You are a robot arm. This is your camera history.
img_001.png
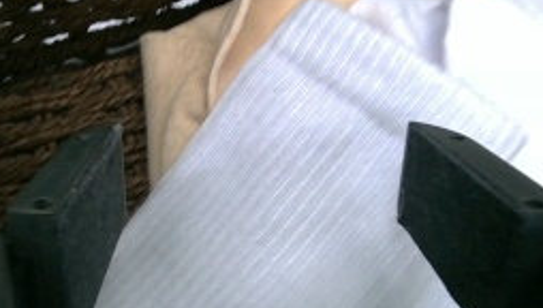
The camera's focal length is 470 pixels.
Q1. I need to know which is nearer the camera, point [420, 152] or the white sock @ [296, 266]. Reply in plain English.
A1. Comparing point [420, 152] with the white sock @ [296, 266], the nearer to the camera is point [420, 152].

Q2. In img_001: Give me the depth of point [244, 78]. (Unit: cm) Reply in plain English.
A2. The depth at point [244, 78] is 13 centimetres.

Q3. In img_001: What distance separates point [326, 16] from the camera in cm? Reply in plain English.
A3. Point [326, 16] appears at a camera distance of 12 centimetres.

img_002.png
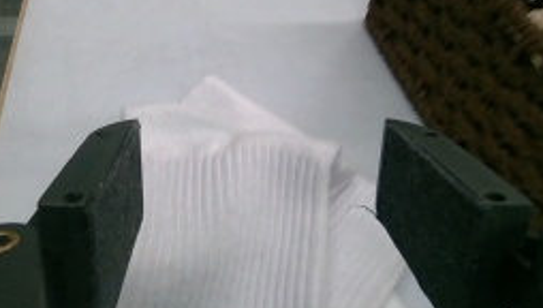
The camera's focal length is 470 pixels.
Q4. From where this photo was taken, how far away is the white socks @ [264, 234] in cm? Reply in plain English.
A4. The depth at the white socks @ [264, 234] is 19 centimetres.

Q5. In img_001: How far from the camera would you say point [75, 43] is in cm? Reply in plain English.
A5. Point [75, 43] lies at roughly 16 centimetres from the camera.

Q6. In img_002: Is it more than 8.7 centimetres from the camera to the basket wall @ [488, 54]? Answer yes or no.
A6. yes

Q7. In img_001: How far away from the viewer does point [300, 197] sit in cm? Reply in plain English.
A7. The depth at point [300, 197] is 12 centimetres.

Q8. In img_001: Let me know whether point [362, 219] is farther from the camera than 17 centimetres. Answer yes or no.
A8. no

